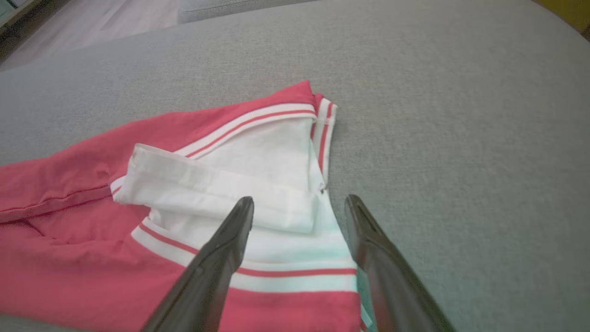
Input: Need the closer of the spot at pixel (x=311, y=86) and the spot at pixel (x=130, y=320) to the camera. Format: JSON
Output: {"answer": "spot at pixel (x=130, y=320)"}
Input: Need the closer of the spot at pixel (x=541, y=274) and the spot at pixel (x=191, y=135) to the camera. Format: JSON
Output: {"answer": "spot at pixel (x=541, y=274)"}
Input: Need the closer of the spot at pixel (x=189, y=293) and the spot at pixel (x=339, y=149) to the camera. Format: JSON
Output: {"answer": "spot at pixel (x=189, y=293)"}
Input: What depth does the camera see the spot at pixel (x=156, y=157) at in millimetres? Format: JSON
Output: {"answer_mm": 156}
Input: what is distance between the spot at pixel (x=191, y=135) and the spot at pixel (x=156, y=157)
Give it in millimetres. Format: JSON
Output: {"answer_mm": 40}
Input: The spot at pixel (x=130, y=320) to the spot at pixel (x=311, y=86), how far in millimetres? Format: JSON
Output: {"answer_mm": 230}
